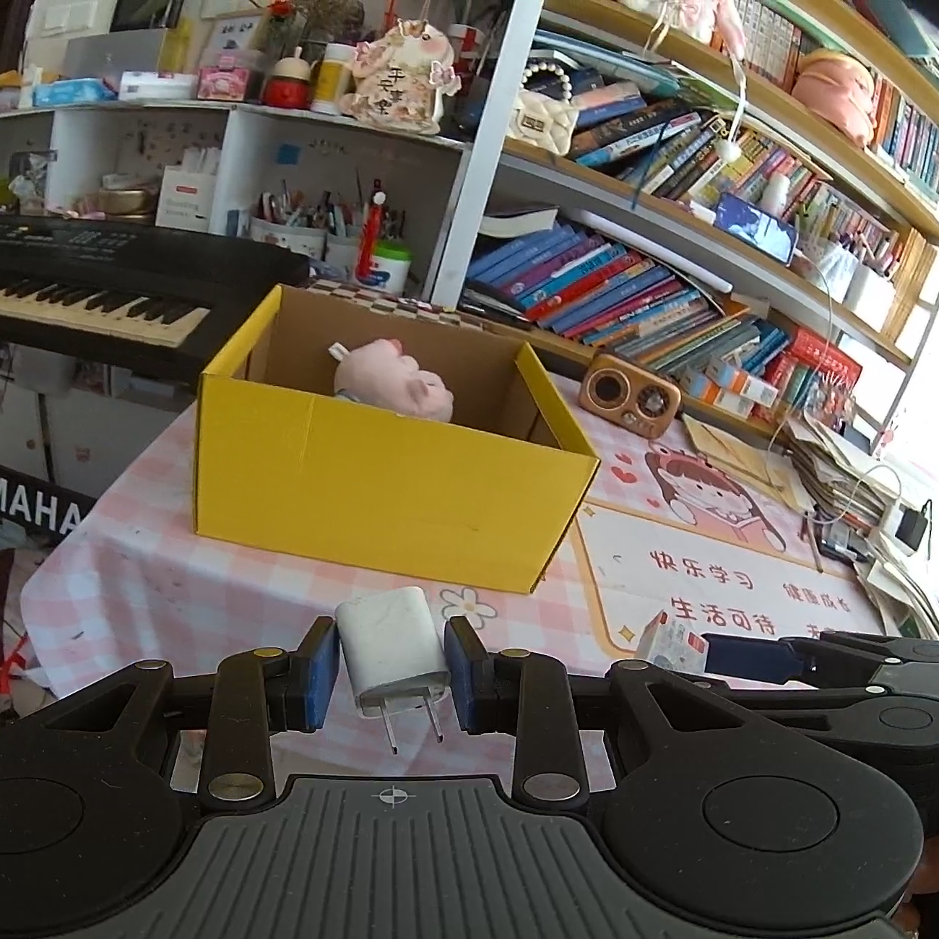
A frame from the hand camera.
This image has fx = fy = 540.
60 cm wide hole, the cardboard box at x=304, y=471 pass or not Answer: yes
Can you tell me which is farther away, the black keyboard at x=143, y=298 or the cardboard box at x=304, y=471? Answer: the black keyboard
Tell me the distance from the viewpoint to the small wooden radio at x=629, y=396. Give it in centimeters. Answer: The small wooden radio at x=629, y=396 sits about 67.6 cm away.
